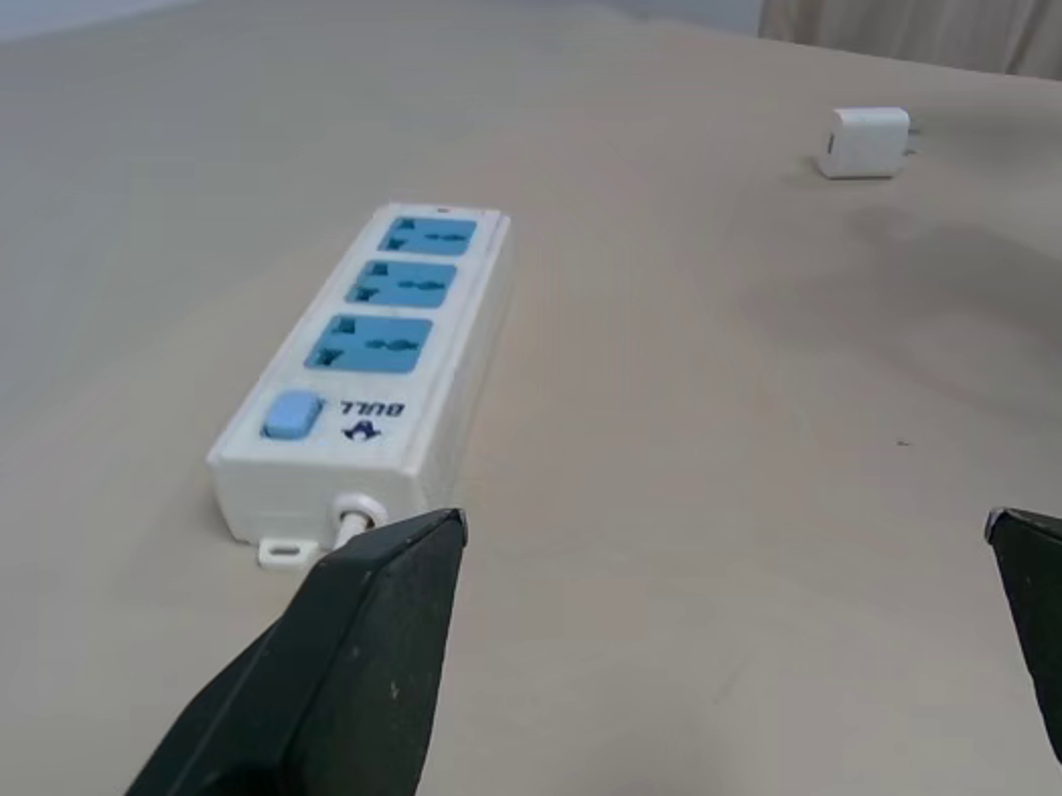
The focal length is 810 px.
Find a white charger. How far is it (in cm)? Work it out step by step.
Position in the image: (866, 144)
Edges: (864, 108), (864, 177)
Size in the image = 177 − 108 = 69 px
Real size ≈ 3.8 cm
Depth = focal length × real size ÷ size in the image = 810 × 3.8 ÷ 69 = 44.6 cm
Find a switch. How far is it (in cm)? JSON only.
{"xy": [290, 418], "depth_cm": 21.0}
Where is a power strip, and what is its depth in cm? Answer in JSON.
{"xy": [345, 442], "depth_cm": 21.0}
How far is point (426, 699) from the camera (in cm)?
8.6
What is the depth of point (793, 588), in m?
0.22
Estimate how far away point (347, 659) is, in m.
0.07
